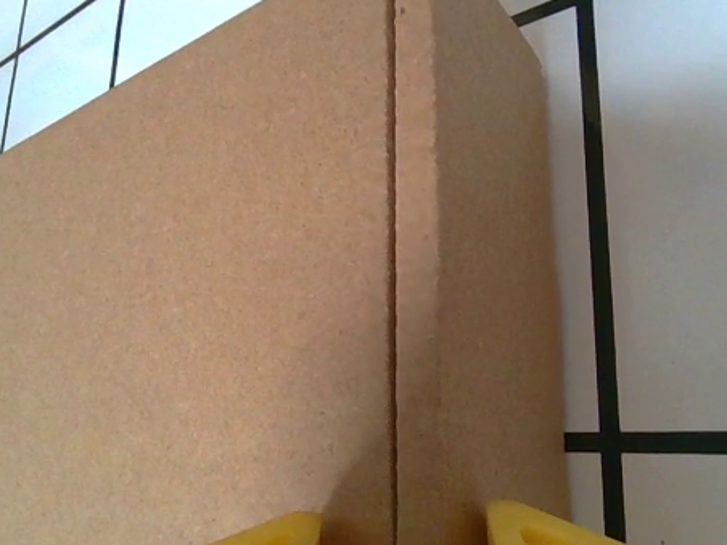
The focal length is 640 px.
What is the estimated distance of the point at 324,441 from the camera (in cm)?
10.2

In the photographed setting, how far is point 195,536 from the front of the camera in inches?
4.58

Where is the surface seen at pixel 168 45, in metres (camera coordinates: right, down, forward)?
(-0.076, -0.088, 0.255)

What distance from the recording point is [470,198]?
0.109 metres

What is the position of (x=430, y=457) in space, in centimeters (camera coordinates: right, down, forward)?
(1.0, 2.7, 8.9)

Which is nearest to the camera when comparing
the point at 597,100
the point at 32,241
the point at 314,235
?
the point at 314,235

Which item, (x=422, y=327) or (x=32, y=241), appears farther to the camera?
(x=32, y=241)

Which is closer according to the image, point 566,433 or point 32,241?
point 566,433

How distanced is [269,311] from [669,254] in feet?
0.253

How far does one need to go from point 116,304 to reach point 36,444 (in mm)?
44

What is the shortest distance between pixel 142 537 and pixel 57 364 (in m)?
0.053

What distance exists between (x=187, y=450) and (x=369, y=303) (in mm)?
50

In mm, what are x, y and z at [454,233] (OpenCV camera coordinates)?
(15, -6, 103)

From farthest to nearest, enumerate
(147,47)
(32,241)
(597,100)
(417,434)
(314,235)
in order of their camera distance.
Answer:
(147,47) > (32,241) > (597,100) > (314,235) > (417,434)

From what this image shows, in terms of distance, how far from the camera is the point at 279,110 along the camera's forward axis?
125mm

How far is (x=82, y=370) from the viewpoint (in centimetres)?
14.9

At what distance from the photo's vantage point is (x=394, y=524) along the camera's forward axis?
9.0 centimetres

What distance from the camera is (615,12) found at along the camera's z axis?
14.0 cm

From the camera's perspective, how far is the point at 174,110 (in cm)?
14.6

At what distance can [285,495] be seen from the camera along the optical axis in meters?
0.105

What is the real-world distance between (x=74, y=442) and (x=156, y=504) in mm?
34

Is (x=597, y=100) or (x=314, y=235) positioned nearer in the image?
(x=314, y=235)

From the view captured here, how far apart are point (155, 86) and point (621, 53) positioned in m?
0.106
